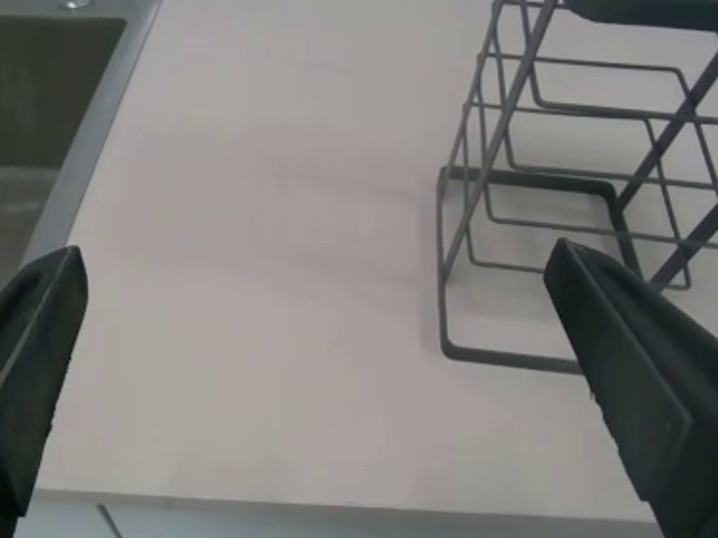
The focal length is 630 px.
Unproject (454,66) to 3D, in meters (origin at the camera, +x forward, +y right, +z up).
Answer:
(0.577, 0.082, 0.180)

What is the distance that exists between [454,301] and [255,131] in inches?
8.25

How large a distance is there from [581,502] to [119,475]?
0.231 metres

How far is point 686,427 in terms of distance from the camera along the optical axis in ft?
0.308

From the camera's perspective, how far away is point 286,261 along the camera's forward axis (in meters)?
0.397

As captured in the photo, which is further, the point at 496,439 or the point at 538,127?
the point at 538,127

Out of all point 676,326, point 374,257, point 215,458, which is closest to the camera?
point 676,326

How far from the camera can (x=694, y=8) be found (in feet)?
0.698

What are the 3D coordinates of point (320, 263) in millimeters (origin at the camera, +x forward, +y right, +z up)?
(400, -26, 3)

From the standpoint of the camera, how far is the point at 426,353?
1.197ft

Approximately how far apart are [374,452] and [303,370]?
6.0cm

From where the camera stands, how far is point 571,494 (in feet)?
1.061

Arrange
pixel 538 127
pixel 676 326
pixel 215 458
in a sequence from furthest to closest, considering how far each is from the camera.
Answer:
pixel 538 127 > pixel 215 458 > pixel 676 326

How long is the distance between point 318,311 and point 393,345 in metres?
0.049

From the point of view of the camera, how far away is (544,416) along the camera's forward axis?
0.350 meters

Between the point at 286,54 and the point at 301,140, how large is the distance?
0.122 m

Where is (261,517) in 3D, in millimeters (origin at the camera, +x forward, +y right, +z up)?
(302, -49, -124)

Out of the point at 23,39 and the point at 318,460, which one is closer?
the point at 318,460

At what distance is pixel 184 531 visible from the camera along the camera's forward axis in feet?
1.073

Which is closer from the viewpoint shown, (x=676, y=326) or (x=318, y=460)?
(x=676, y=326)

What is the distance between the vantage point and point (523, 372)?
36.5 cm

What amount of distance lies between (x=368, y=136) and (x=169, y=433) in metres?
0.279

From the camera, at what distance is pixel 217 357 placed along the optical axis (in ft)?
1.128
